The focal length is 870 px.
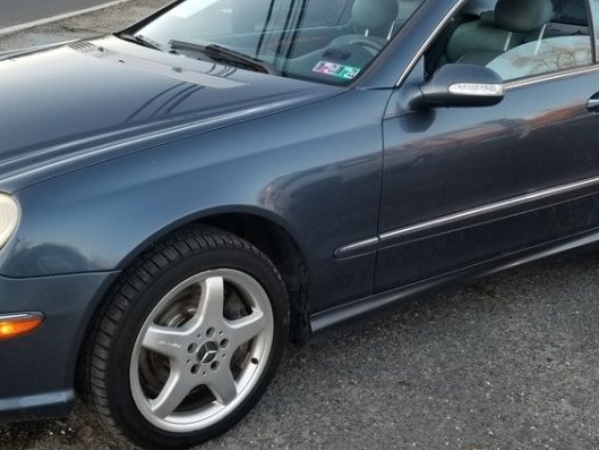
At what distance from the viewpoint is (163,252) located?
245 centimetres

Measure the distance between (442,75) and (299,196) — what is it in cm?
71

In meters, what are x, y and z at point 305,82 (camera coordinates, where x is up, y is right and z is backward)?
(0.50, 0.02, -3.06)

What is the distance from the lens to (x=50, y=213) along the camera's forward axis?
2.27 meters

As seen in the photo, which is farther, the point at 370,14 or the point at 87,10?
the point at 87,10

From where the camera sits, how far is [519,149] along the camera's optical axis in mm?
3376

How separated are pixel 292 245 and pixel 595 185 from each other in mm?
1645

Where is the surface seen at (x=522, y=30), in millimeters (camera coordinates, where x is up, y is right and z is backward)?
(784, 897, -3524)

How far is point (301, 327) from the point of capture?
297cm

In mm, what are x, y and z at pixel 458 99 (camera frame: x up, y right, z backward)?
(430, 541, -2985)

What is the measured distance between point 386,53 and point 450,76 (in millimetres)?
250

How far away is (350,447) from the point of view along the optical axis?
276 cm

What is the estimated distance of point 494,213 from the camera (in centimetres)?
339

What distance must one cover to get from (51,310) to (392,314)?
1645 millimetres

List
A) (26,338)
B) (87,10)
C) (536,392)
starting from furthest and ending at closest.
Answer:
(87,10)
(536,392)
(26,338)

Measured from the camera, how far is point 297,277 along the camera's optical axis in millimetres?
2890

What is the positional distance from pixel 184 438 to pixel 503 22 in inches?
80.5

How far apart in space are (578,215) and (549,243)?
0.19 meters

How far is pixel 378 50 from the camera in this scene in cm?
314

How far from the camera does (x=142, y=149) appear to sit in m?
2.49

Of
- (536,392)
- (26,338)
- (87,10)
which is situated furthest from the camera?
(87,10)

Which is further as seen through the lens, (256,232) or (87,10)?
(87,10)

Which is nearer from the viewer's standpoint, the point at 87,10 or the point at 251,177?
the point at 251,177
